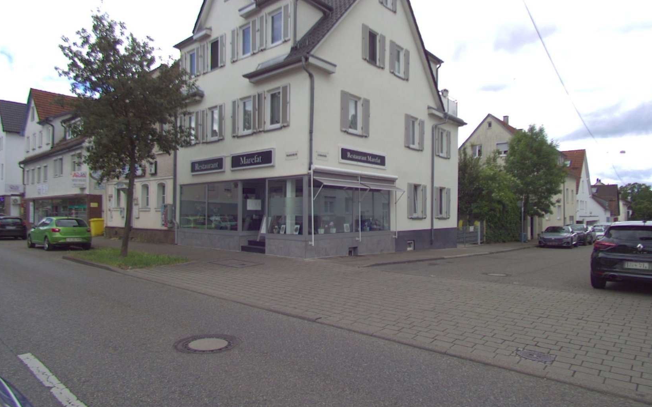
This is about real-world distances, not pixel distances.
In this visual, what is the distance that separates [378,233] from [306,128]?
5045 millimetres

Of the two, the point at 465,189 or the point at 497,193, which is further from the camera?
the point at 465,189

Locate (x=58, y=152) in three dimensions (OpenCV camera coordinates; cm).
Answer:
(-1924, -356, 2847)

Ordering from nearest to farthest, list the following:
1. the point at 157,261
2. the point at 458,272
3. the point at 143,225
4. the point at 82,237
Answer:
the point at 458,272 < the point at 157,261 < the point at 82,237 < the point at 143,225

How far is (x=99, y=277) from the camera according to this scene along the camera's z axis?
9.70m

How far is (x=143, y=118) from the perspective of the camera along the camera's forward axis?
42.0ft

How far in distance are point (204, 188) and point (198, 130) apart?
3016 mm

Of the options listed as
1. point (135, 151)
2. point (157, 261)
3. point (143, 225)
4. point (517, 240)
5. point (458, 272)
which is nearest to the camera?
point (458, 272)

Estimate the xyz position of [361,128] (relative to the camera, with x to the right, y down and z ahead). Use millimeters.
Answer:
(1332, -2698, 14624)

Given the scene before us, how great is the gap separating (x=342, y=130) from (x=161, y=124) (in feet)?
23.8

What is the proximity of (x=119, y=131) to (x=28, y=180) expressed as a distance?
3046 cm

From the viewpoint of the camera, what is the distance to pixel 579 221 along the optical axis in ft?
160

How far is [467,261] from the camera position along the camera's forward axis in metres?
14.5

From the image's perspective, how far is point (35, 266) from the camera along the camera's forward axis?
11.7m

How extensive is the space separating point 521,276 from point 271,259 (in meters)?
7.18

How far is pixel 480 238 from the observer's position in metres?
23.8

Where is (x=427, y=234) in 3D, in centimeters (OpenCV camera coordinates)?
(472, 143, 1840)

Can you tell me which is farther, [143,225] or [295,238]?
[143,225]

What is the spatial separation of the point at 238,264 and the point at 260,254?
2141mm

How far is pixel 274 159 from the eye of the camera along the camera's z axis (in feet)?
43.9

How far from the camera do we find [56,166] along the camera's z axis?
98.2 ft

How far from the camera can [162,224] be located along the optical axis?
58.8 feet

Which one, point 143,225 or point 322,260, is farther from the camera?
point 143,225
